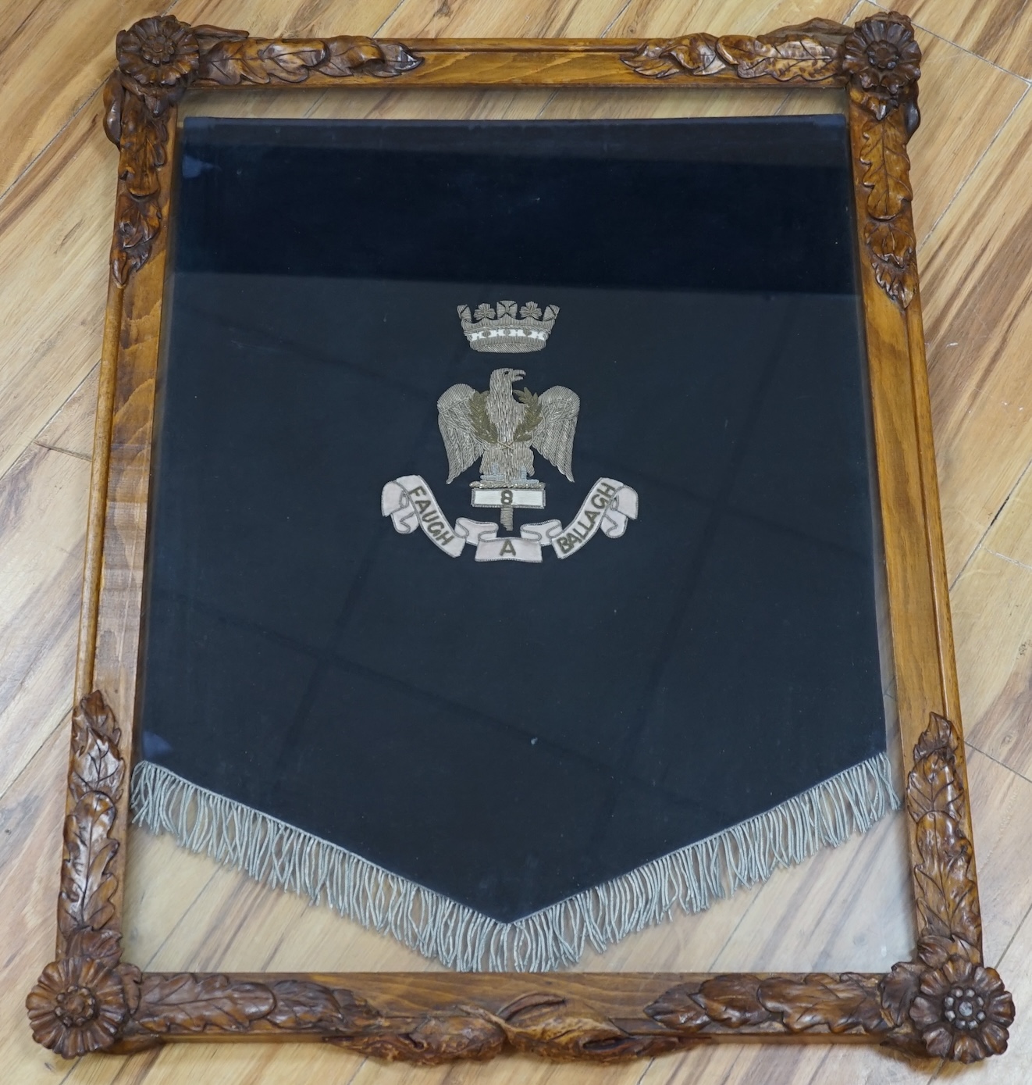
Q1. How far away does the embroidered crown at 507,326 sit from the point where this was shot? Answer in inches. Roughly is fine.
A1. 63 inches

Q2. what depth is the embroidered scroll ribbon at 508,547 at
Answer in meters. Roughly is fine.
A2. 1.55 meters

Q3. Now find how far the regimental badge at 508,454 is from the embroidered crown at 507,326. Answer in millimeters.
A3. 115 millimeters

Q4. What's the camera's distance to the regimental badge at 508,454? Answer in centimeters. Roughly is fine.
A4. 157 centimeters

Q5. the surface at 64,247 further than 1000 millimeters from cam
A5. yes

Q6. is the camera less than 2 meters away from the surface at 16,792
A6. yes

